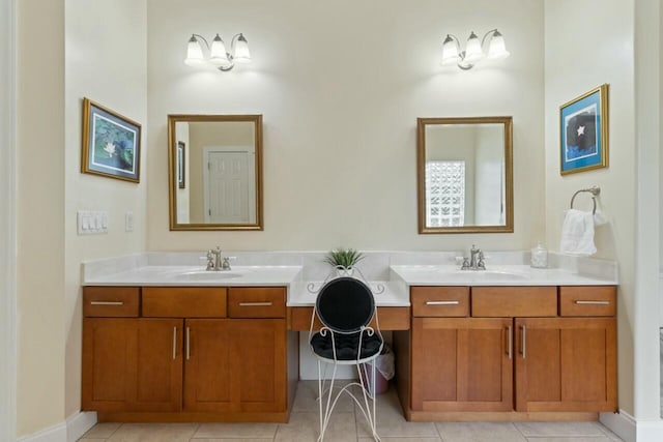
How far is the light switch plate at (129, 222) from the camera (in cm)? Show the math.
Endpoints: (129, 212), (129, 232)
Real size ~ 13.7 cm
Apparent size = 232 - 212 = 20 px
Focal length ~ 340 px
Depth = focal length * real size / apparent size = 340 * 13.7 / 20 = 232.9 cm
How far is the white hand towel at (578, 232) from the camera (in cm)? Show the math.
Endpoints: (578, 209), (578, 255)
Real size ~ 26.8 cm
Apparent size = 255 - 209 = 46 px
Depth = focal length * real size / apparent size = 340 * 26.8 / 46 = 198.1 cm
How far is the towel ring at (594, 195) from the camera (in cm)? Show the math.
Endpoints: (570, 200), (597, 206)
Real size ~ 16.4 cm
Apparent size = sqrt((597 - 570)**2 + (206 - 200)**2) = 28 px
Depth = focal length * real size / apparent size = 340 * 16.4 / 28 = 199.1 cm
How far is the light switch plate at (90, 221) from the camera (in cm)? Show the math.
Endpoints: (76, 222), (107, 222)
Real size ~ 17.5 cm
Apparent size = 107 - 76 = 31 px
Depth = focal length * real size / apparent size = 340 * 17.5 / 31 = 191.9 cm
